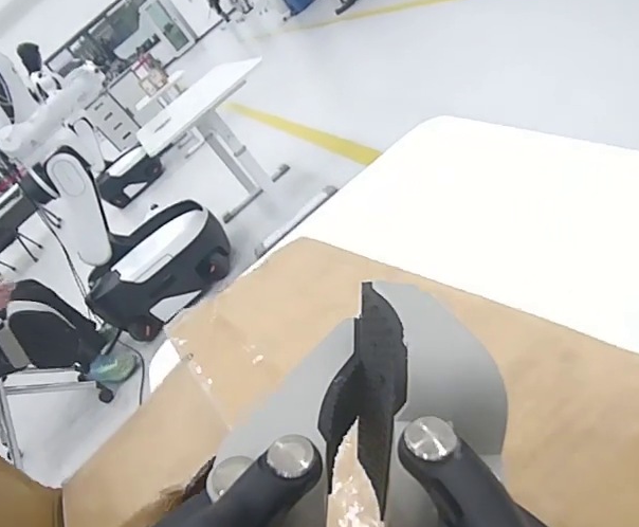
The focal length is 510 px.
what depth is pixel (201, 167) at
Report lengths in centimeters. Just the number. 403.3
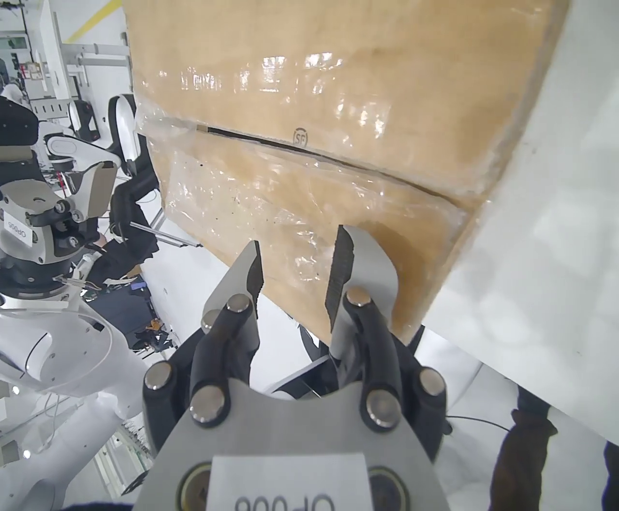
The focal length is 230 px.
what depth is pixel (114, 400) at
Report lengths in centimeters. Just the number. 40.1
